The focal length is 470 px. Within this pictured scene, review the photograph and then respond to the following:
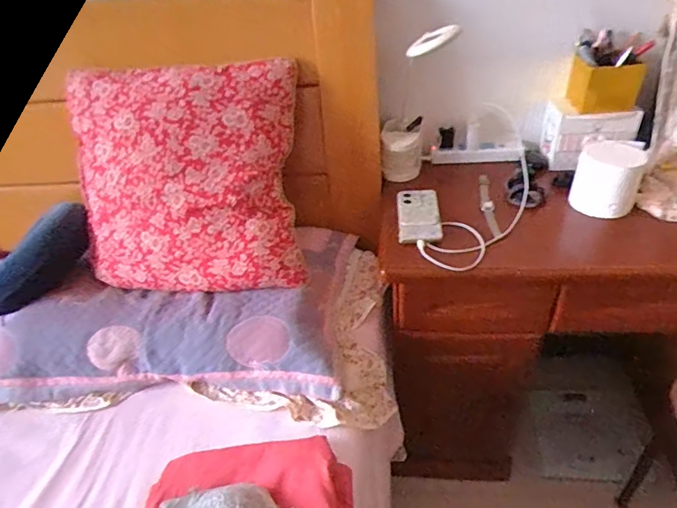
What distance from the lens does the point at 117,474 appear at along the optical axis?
74.0 cm

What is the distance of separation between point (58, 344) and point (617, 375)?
1406 mm

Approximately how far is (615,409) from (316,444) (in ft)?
3.43

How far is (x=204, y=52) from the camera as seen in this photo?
631 mm

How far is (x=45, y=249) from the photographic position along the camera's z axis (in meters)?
0.91

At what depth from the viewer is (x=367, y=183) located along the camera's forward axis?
113.8cm

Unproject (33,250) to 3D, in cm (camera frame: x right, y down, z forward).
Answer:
(-58.9, -0.6, 90.9)

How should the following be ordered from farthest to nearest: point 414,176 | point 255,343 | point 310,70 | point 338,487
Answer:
1. point 414,176
2. point 310,70
3. point 255,343
4. point 338,487

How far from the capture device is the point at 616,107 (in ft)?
3.05

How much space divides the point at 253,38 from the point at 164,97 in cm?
22.2

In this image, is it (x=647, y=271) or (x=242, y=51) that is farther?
(x=647, y=271)

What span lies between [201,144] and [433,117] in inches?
19.86

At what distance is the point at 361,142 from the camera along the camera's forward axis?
1.08m

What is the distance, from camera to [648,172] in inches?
37.00

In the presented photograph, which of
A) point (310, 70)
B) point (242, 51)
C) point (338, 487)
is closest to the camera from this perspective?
point (338, 487)

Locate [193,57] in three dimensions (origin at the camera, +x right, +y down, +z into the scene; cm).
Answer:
(-18.4, -25.0, 59.9)

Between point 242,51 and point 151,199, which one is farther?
point 151,199

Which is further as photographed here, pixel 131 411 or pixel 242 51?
pixel 131 411

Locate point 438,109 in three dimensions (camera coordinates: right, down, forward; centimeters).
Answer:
(22.0, -31.8, 103.6)

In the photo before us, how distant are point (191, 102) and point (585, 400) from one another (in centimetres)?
129.8

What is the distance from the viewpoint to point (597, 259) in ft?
3.16

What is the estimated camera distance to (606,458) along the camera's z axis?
127.2 centimetres

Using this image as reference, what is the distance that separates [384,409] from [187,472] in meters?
0.34
